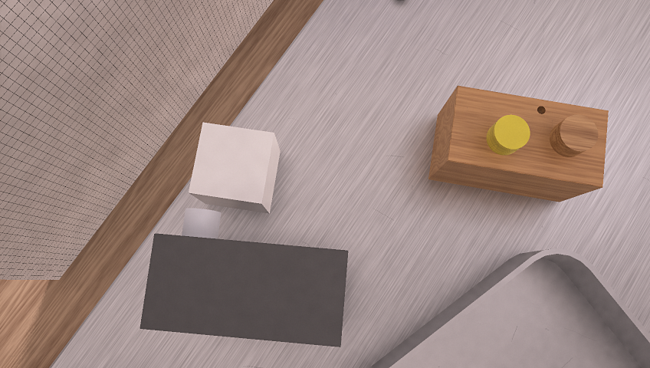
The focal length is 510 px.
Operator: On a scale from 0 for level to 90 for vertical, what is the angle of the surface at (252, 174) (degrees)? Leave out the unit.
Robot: 0
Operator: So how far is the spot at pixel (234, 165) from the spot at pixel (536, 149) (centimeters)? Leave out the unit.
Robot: 20.6
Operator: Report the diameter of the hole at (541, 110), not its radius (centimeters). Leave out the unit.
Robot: 0.6
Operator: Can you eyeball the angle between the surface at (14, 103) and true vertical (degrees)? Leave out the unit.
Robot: 0
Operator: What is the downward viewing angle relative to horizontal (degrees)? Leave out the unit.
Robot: 79
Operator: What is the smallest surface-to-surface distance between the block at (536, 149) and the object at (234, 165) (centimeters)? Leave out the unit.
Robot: 12.0
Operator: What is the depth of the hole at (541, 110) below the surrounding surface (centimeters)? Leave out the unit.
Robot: 0.6
